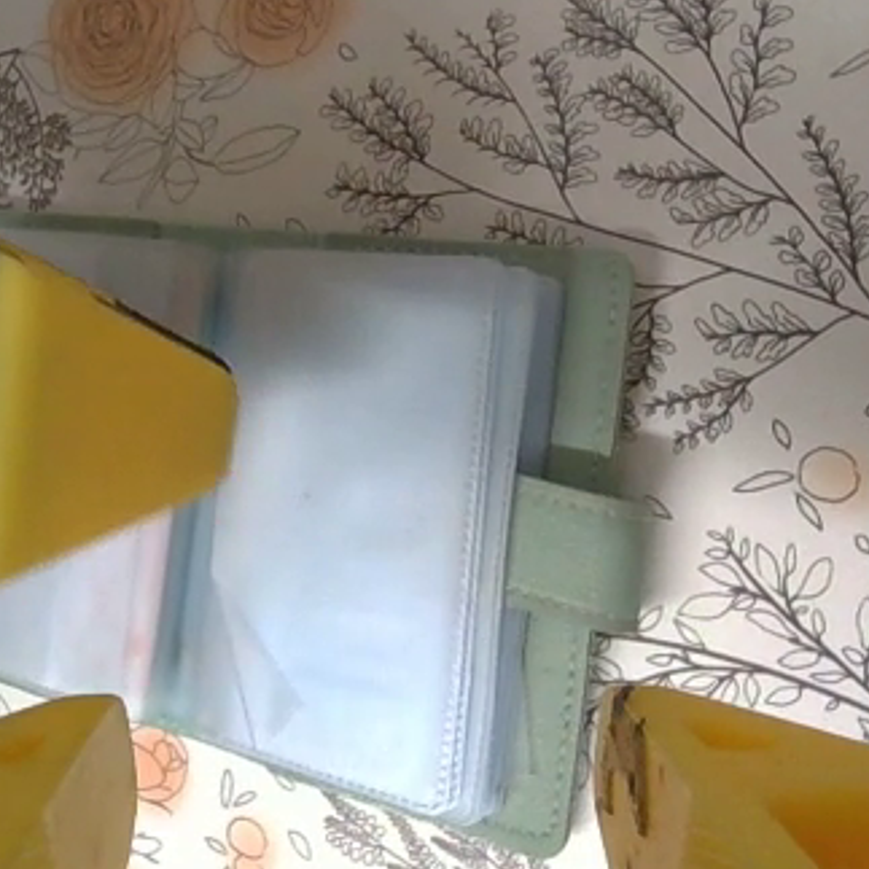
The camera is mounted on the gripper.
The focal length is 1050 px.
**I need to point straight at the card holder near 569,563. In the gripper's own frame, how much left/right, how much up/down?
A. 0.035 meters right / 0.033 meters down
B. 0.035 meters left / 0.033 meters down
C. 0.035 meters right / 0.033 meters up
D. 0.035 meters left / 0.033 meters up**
A

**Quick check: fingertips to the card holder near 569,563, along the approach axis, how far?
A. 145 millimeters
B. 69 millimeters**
B

